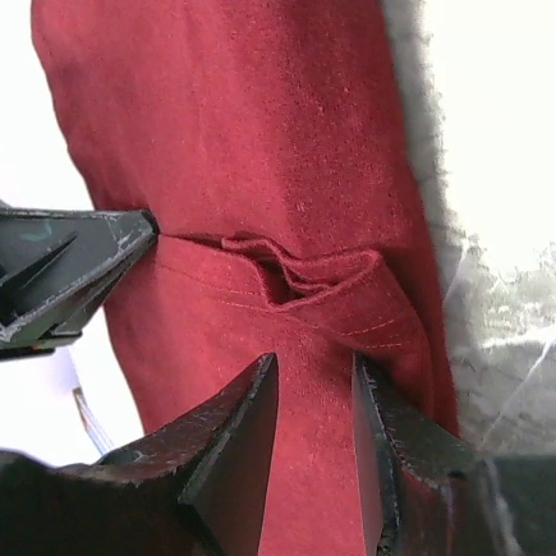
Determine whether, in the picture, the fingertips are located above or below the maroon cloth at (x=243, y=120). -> Below
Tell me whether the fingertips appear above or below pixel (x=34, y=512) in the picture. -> Above
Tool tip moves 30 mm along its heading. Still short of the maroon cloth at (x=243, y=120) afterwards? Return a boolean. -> True
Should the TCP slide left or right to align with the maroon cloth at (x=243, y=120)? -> left
